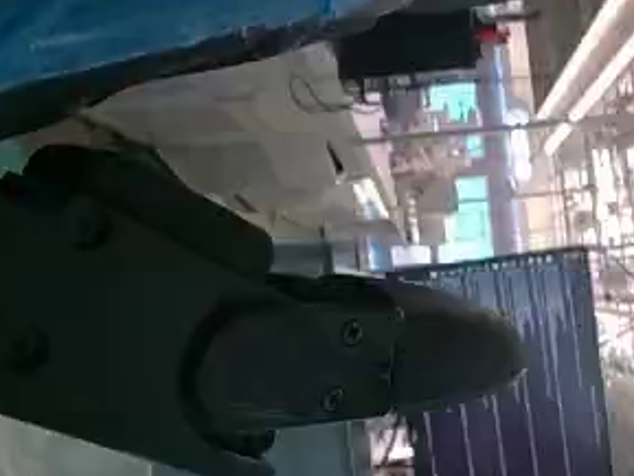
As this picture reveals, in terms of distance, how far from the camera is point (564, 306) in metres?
1.472

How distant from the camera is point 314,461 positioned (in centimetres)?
119.3

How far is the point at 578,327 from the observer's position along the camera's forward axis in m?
1.475

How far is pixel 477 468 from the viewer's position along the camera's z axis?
1.534m

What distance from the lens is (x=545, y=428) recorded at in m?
1.509
